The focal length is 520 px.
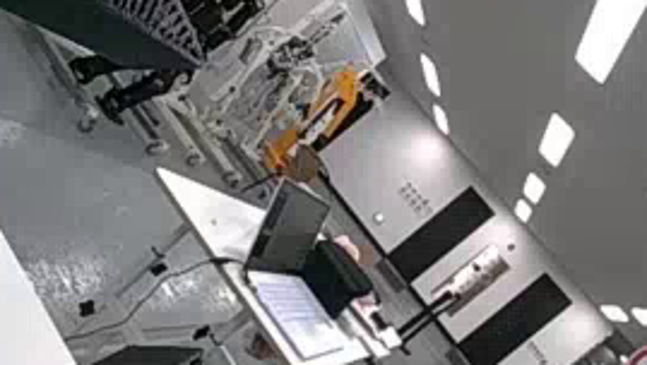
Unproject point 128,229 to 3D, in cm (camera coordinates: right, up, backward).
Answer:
(-93.3, -23.2, -267.0)

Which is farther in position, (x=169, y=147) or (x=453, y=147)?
(x=453, y=147)

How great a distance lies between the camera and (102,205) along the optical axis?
2627 millimetres

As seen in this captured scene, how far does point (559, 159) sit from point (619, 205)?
33.07 inches

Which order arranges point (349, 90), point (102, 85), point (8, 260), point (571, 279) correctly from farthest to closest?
1. point (571, 279)
2. point (349, 90)
3. point (102, 85)
4. point (8, 260)

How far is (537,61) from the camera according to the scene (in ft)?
14.021

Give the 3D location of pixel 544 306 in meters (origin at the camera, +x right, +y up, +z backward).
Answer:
(3.860, -2.161, -8.616)

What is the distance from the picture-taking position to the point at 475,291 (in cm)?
870.2

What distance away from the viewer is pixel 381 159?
29.082 ft

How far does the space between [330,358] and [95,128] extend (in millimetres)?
2494

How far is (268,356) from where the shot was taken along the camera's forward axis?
5.003 ft

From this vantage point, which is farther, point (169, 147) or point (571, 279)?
point (571, 279)

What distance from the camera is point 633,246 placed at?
5.180 metres

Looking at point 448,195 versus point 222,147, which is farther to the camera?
point 448,195

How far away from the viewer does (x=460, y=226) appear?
8696 millimetres

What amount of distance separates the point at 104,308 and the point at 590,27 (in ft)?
10.090

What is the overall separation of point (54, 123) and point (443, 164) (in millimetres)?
6842

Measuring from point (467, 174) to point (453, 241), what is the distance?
1182mm

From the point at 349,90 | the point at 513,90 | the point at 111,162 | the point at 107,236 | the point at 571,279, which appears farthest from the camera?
the point at 571,279

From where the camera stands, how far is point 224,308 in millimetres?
2863

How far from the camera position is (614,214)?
5.079 m

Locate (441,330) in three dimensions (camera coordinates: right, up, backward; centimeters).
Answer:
(203.9, -255.1, -872.6)

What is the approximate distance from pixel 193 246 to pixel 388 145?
611.6 cm
